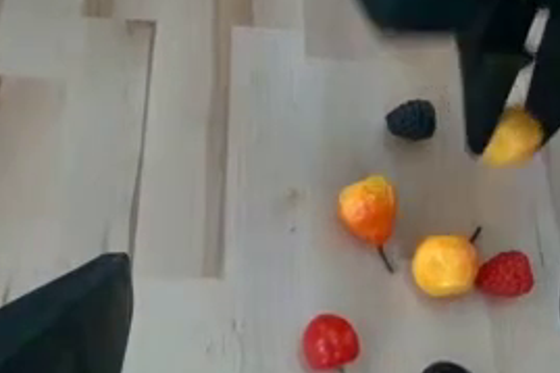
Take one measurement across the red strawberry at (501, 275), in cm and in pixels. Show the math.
Actual size ≈ 2.5 cm
Edges: (477, 275), (531, 275)
Apparent size = 531 − 477 = 54 px
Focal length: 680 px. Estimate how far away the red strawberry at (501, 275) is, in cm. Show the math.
Distance from the camera = focal length × actual size ÷ apparent size = 680 × 2.5 ÷ 54 = 31.5 cm
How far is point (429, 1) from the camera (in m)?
0.258
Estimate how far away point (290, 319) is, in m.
0.319
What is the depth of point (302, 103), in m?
0.378
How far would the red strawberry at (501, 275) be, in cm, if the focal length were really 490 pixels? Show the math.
Distance from the camera = focal length × actual size ÷ apparent size = 490 × 2.5 ÷ 54 = 22.7 cm
